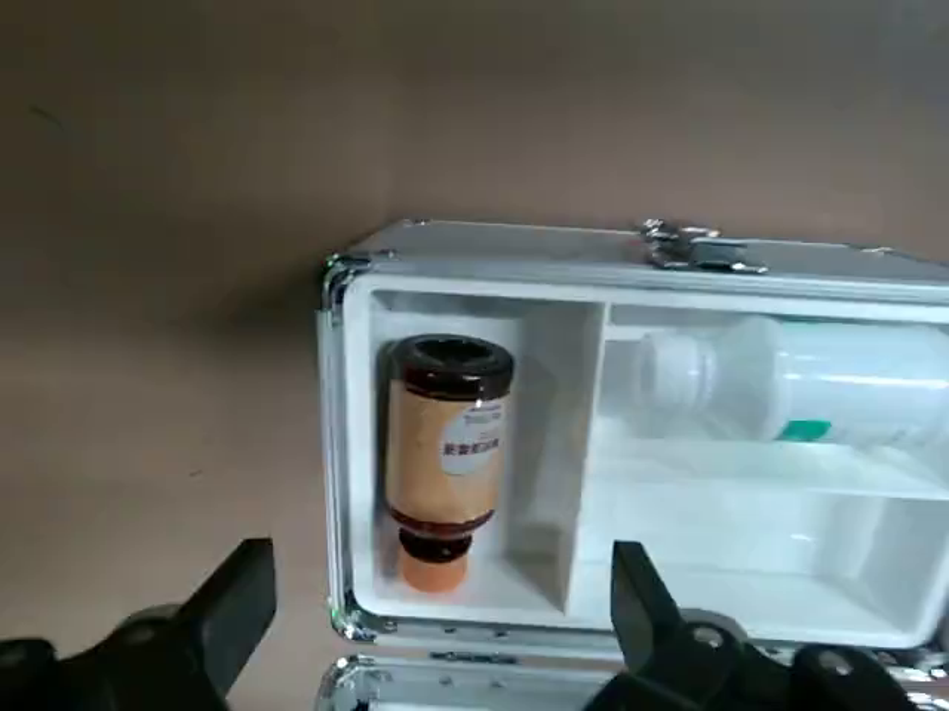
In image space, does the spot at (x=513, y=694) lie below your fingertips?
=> Yes.
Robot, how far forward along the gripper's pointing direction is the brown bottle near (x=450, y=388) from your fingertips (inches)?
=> Something like 1.6 inches.
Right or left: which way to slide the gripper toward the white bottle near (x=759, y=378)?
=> The answer is right.
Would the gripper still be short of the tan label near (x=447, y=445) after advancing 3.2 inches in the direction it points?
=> No
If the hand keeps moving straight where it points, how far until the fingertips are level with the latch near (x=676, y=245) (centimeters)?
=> Still 4.4 centimeters.
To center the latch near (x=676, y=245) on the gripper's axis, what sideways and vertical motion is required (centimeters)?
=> The gripper should go 7.3 centimeters right and 8.5 centimeters up.
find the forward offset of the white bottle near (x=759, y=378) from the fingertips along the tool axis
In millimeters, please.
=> 40 millimeters along the approach axis.
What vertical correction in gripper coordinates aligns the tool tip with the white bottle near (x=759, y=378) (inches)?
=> The gripper should go 1.6 inches up.
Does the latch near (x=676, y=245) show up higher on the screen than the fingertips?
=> Yes.
